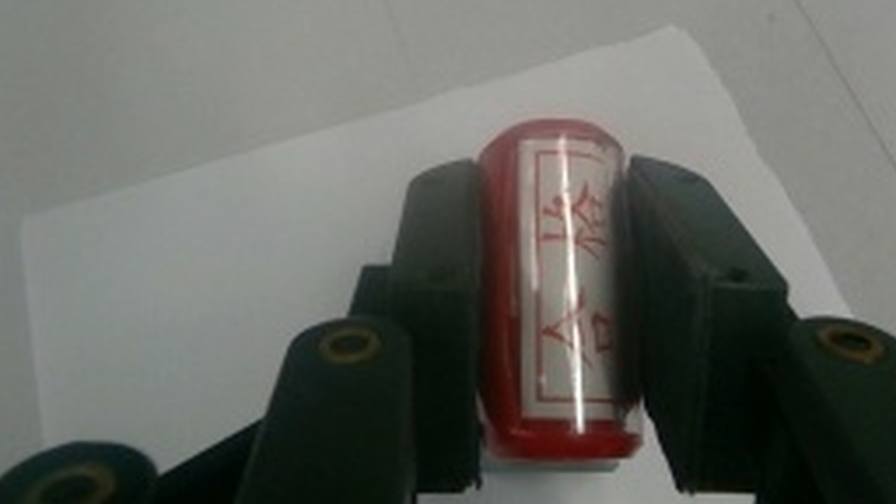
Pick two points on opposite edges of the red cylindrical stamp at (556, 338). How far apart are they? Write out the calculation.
Physical size: about 4.0 cm
Endpoints: (543, 120), (564, 459)
Apparent size = sqrt((564 - 543)^2 + (459 - 120)^2) = 340 px
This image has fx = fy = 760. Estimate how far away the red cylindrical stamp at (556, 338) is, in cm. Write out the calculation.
Distance = focal length * physical size / apparent size = 760 * 4.0 / 340 = 8.9 cm
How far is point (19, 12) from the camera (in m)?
0.168
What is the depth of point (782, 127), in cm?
16.4
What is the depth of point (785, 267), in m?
0.150
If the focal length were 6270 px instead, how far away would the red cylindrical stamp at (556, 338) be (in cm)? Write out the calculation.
Distance = focal length * physical size / apparent size = 6270 * 4.0 / 340 = 73.8 cm
